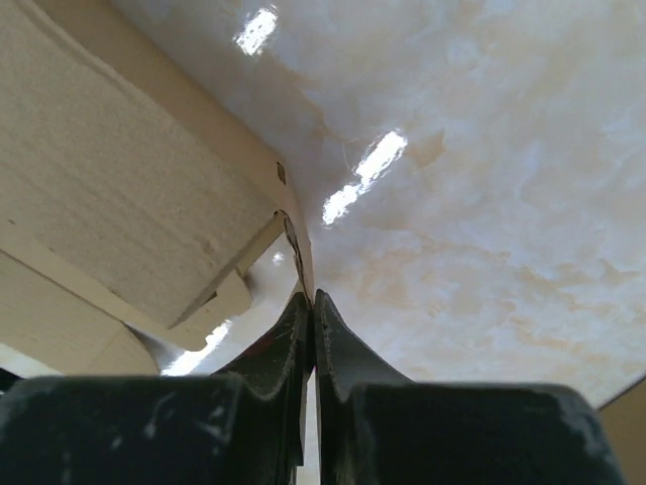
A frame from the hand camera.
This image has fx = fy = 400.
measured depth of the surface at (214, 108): 17.4 centimeters
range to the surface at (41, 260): 21.4 centimeters
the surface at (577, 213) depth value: 20.9 centimeters
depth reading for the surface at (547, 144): 19.1 centimeters
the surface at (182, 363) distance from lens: 25.5 centimeters
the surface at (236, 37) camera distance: 16.8 centimeters
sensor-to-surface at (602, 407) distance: 28.1 centimeters
